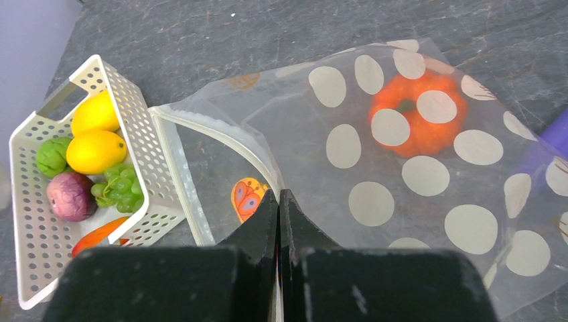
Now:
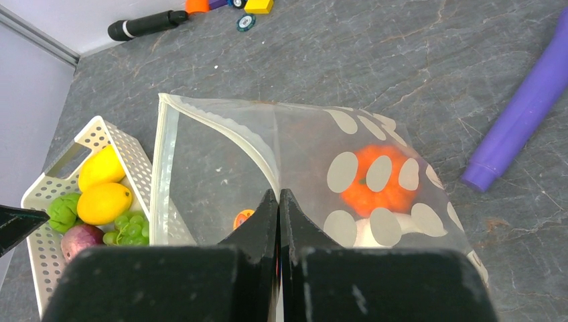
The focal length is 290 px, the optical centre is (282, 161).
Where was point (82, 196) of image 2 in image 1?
[73, 142]
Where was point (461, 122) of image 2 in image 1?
[518, 105]
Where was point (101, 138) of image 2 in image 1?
[99, 81]
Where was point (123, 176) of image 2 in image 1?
[118, 125]
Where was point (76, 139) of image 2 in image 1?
[71, 79]
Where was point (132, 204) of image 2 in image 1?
[125, 157]
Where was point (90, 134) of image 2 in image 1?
[86, 74]
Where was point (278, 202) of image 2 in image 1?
on the gripper
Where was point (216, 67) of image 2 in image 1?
[232, 15]
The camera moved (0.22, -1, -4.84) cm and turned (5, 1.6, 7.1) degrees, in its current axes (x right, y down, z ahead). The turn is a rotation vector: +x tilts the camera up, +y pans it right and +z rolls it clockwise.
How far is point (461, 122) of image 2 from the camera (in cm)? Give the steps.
Same point in image 1: (518, 105)
Lens distortion: small
With the camera's turn undone = (518, 105) rotated by (-5, -1.6, -7.1) degrees = (494, 105)
Parallax in x = 494 - 461 = 33 px
Pixels from centre = 494 - 282 = 212 px
Depth = (focal length * move right - pixels from centre * move ahead) / parallax = (290 * 0.22 - 212 * (-4.84)) / 33 = (63.8 - (-1026.08)) / 33 = 1089.88 / 33 = 33.0 cm
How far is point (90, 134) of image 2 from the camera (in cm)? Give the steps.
Same point in image 1: (86, 74)
Lens distortion: small
With the camera's turn undone = (86, 74) rotated by (-5, -1.6, -7.1) degrees = (70, 125)
Parallax in x = 70 - 90 = -20 px
Pixels from centre = 70 - 282 = -212 px
Depth = (focal length * move right - pixels from centre * move ahead) / parallax = (290 * 0.22 - (-212) * (-4.84)) / (-20) = (63.8 - 1026.08) / (-20) = -962.28 / (-20) = 48.1 cm
